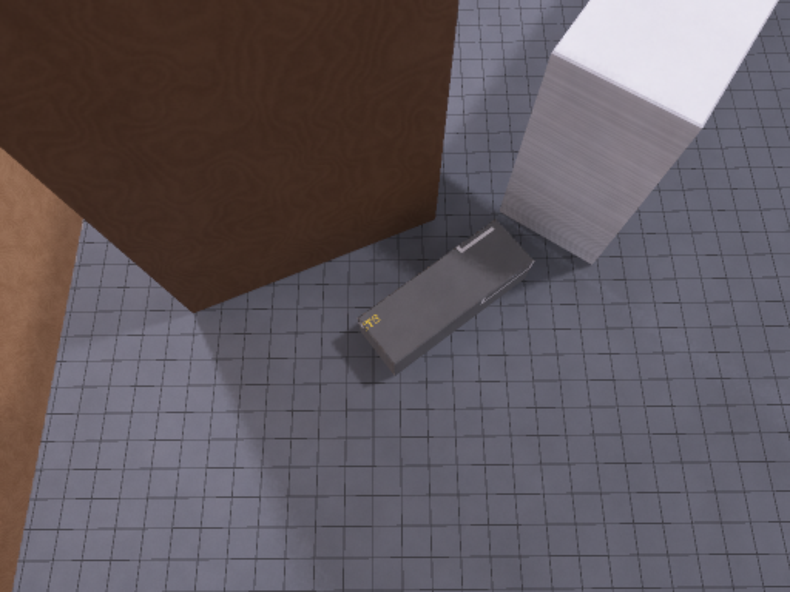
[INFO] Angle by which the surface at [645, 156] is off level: 90 deg
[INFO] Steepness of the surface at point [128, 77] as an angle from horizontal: 90 deg
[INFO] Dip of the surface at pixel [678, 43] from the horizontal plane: 0 deg
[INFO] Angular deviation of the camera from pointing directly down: 19 deg
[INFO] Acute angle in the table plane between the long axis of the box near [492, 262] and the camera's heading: 56 deg
